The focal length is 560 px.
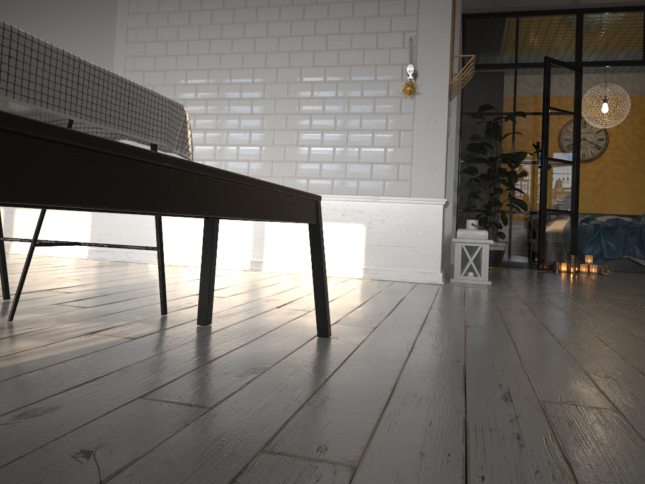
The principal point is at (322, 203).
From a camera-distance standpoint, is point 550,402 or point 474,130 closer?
point 550,402

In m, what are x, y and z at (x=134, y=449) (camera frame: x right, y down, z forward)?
(-0.29, 0.38, 0.86)

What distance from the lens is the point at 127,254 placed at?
4.50 m

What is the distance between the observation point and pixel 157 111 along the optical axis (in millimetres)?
1890

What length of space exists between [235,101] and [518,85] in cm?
372

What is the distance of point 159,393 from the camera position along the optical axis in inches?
45.0

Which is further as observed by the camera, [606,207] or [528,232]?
[606,207]

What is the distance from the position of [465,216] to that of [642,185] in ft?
12.4

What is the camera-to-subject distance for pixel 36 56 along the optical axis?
4.44 ft

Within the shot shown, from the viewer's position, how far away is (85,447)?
2.81 ft

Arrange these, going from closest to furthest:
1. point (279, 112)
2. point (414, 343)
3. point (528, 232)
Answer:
point (414, 343)
point (279, 112)
point (528, 232)

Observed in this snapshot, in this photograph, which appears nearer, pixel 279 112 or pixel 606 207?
pixel 279 112

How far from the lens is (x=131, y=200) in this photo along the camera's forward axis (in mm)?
774

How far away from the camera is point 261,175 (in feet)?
13.9

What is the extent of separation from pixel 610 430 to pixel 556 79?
226 inches

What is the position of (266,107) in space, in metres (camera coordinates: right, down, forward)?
(-0.43, -0.74, 4.26)

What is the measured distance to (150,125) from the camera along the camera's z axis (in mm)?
1853

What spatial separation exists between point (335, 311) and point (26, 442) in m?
1.61

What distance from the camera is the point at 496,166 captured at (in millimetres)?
5972

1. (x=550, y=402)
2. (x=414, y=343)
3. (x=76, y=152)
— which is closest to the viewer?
(x=76, y=152)

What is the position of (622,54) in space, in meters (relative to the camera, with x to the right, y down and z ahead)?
(3.36, -1.68, 6.26)

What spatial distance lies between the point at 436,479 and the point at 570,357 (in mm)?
1055

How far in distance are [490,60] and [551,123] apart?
1.11m
